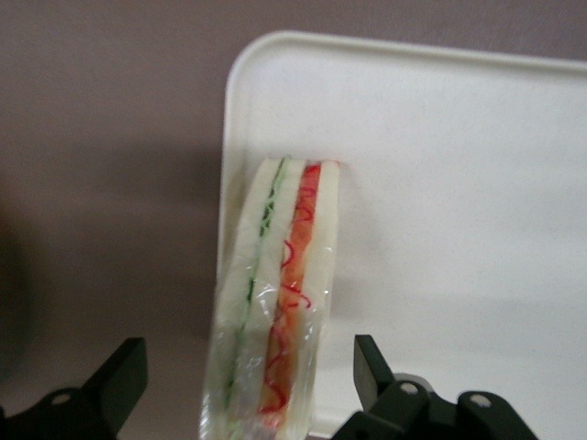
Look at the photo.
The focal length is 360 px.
How far away from the viewer does the sandwich near (275, 302) sit?
[A] 3.8cm
[B] 15.8cm
[C] 9.8cm
[D] 6.1cm
B
Tell me the distance between the sandwich near (275, 302) and the point at (470, 174).
[A] 13.6cm
[B] 8.0cm
A
The point at (274, 390) closer than 20cm to the lens?
[A] No
[B] Yes
B
what depth is the point at (151, 68) at
[A] 21.1cm
[B] 33.5cm
[C] 53.1cm
[D] 13.3cm
A
How far into the scene is the point at (470, 174), counting from the camera?
[A] 148.6cm
[B] 76.9cm
[C] 39.8cm
[D] 20.6cm
D
